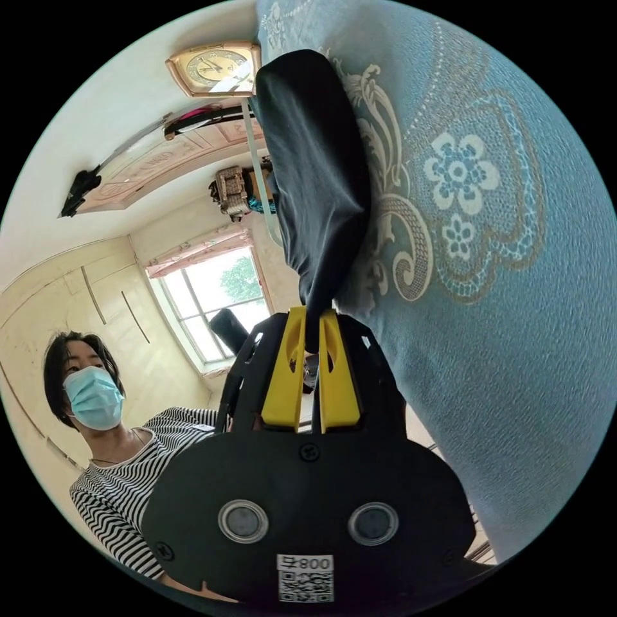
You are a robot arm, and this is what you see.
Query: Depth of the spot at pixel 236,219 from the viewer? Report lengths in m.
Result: Approximately 2.654 m.
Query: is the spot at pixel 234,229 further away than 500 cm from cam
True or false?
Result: False.
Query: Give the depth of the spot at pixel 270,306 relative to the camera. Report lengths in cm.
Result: Approximately 413.1 cm.
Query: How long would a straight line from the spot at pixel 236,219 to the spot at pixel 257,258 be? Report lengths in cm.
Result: Approximately 99.7 cm.
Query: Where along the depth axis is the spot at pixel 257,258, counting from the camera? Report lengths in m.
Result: Approximately 3.531 m.
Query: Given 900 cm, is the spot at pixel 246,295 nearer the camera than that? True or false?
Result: True.
